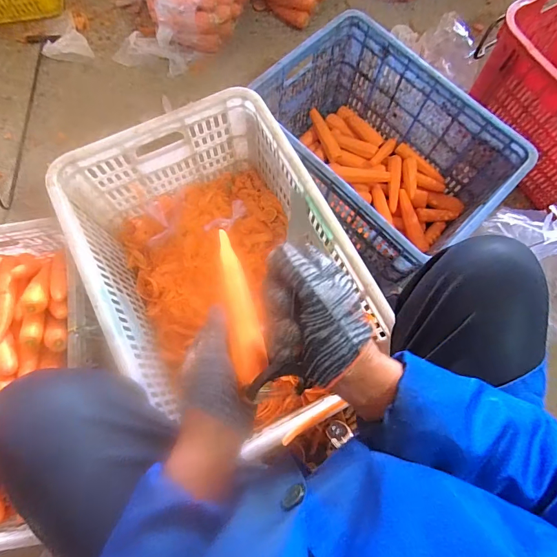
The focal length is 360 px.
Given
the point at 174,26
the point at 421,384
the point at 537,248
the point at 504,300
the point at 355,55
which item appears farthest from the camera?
the point at 174,26

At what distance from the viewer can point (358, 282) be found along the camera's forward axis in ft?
2.064

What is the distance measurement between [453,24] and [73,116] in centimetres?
112.9

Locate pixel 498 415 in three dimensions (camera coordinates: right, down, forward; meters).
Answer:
(0.192, 0.119, 0.318)

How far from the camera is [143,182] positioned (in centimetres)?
81.1

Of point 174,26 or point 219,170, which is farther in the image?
point 174,26

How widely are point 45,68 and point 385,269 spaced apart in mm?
1206

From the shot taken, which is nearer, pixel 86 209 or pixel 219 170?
pixel 86 209

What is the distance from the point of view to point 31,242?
2.352 feet

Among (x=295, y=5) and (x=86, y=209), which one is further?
(x=295, y=5)

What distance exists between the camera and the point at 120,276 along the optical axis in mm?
748

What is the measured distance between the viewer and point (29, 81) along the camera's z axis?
113.1cm

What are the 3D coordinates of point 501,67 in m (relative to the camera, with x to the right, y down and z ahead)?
(0.547, -0.519, 0.895)

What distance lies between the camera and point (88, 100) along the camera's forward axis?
1.105 meters

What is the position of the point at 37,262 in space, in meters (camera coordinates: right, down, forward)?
(-0.465, -0.031, 0.704)

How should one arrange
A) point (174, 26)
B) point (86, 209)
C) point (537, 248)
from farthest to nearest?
point (174, 26) → point (86, 209) → point (537, 248)

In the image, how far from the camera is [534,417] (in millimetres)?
320

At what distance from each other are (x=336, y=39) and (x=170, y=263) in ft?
2.174

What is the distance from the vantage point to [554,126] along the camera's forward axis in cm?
85.1

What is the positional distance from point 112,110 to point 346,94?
68.6cm

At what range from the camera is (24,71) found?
1.140 metres

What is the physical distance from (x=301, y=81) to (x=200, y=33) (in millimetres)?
402

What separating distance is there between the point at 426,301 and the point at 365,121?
739 millimetres
